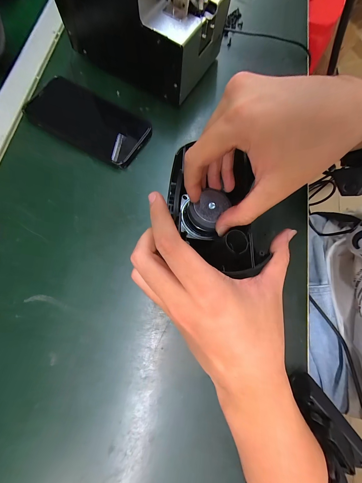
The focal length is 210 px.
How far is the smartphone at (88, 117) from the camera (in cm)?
27.9
